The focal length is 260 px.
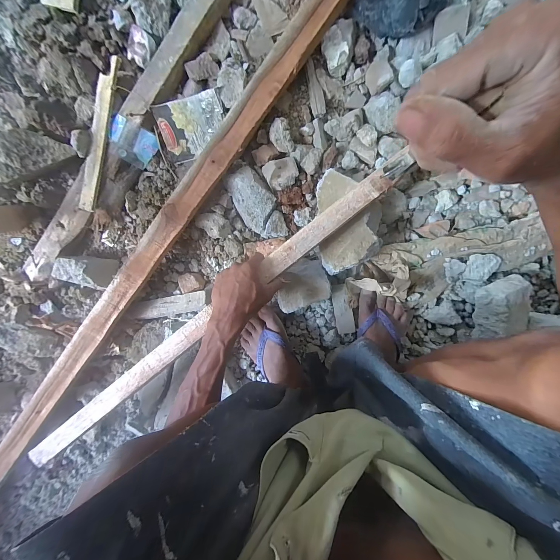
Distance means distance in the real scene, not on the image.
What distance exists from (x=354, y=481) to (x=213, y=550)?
4.55 inches

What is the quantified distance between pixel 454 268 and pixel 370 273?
0.17m

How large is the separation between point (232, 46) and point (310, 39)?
17.3 centimetres

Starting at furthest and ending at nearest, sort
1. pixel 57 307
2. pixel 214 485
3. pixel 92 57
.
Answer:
pixel 57 307 → pixel 92 57 → pixel 214 485

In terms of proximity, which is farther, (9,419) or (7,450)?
(9,419)

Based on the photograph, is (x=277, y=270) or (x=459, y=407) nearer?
(x=459, y=407)

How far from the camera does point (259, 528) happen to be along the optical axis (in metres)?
0.20

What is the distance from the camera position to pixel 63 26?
474mm

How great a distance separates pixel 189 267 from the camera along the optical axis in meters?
0.63

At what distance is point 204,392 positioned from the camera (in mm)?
388

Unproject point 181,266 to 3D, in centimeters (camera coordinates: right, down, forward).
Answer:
(-24.2, -3.2, 63.2)

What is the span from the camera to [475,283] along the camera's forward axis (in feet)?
1.77

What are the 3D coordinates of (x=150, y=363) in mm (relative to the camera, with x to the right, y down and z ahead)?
(-240, 155, 477)

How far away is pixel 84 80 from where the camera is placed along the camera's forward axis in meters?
0.50

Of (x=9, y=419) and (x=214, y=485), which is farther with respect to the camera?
(x=9, y=419)

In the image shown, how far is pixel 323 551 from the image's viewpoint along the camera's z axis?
0.594ft

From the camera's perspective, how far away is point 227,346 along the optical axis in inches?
15.84

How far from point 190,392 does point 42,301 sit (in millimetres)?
506

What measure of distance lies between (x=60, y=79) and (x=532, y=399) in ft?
2.63

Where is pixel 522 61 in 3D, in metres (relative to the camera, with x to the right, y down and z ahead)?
(0.115, -0.103, 0.122)

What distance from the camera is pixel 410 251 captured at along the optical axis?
22.17 inches

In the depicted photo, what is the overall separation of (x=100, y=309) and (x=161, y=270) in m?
0.15

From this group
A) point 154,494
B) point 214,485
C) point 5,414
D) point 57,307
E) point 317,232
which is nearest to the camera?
point 154,494
